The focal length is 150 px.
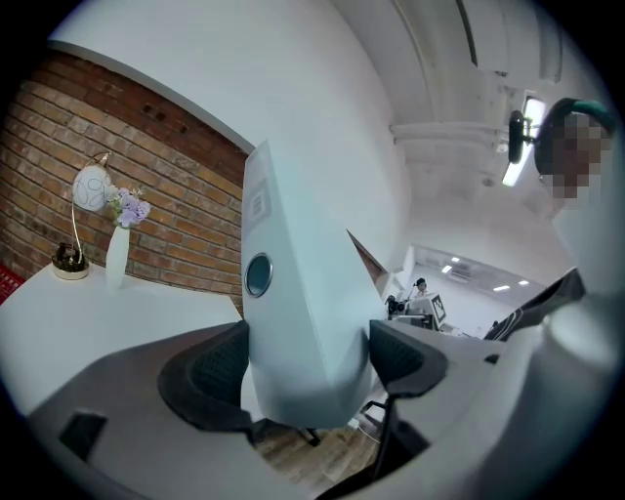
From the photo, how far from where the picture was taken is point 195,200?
521 millimetres

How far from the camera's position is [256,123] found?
0.47 meters

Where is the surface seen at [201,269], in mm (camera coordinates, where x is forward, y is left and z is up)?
(604, 530, -87)

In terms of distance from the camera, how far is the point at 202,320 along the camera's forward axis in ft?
1.48

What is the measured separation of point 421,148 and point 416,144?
0.11 metres

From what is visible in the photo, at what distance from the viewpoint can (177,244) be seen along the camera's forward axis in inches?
19.86

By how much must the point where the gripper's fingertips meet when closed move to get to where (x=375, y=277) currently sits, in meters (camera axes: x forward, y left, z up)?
(2.378, -1.101, -0.428)

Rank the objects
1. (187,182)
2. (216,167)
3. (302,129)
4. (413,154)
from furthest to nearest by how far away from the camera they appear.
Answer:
(413,154)
(302,129)
(216,167)
(187,182)

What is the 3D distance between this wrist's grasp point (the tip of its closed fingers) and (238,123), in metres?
0.69

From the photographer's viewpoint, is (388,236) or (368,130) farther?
(388,236)

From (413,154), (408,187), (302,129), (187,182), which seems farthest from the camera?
(408,187)

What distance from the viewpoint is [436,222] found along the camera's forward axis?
240.3 cm

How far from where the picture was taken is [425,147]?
1.52 m

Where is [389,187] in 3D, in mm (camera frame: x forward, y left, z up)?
(1619, -934, 774)

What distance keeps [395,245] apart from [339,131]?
2.19 metres

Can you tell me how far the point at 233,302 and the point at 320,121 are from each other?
3.781ft

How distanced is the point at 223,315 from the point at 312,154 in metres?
0.91

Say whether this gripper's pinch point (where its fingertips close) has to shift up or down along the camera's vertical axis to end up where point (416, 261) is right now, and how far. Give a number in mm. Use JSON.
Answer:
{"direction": "down", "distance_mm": 366}

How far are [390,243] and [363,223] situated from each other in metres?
1.13

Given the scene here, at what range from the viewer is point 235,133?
0.44 metres

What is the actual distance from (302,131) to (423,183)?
2.74 metres

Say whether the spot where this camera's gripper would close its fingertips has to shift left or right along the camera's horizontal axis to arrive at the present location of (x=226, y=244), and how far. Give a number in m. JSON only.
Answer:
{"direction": "left", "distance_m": 0.438}

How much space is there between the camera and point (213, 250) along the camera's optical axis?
62.9 cm

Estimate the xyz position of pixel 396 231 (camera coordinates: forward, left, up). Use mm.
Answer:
(2334, -1443, 326)

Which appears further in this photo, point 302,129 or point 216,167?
point 302,129

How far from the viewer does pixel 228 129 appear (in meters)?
0.42

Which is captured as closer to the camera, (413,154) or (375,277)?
(413,154)
